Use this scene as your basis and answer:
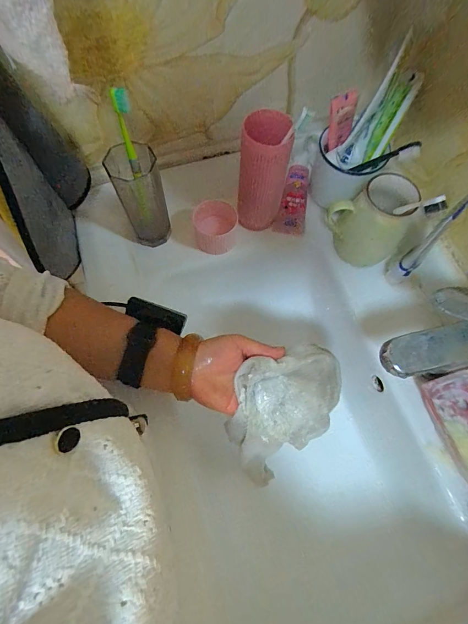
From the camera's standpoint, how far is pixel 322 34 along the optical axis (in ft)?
1.380

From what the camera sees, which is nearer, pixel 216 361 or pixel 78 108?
pixel 216 361

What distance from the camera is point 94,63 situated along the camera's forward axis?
1.220ft

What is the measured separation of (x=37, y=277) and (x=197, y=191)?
324mm

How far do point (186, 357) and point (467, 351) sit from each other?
0.882 feet

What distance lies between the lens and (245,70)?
1.443ft

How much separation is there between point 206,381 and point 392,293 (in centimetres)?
31.3

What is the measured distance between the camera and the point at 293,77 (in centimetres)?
46.4

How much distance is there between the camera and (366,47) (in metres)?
0.451

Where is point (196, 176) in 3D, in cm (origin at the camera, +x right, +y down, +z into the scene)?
(-6.2, -22.5, 54.8)

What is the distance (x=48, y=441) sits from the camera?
0.551 feet

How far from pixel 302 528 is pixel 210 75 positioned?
24.37 inches

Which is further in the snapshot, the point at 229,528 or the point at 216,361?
the point at 229,528

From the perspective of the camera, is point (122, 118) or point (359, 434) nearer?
point (122, 118)

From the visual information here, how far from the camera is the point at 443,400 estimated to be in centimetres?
40.9

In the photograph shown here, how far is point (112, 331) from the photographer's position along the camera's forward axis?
1.087 ft

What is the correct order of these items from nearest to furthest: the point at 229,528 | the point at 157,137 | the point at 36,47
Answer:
the point at 36,47 → the point at 229,528 → the point at 157,137

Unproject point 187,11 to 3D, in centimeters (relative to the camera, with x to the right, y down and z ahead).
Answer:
(-5.1, -33.0, 36.1)

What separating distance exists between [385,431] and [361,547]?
0.482 ft

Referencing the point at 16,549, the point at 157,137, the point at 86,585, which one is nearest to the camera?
the point at 16,549

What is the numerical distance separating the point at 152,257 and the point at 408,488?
1.507 ft

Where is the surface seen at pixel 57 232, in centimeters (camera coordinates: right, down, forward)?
(-23.2, -10.5, 43.3)

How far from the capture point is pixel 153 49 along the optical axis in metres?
0.379
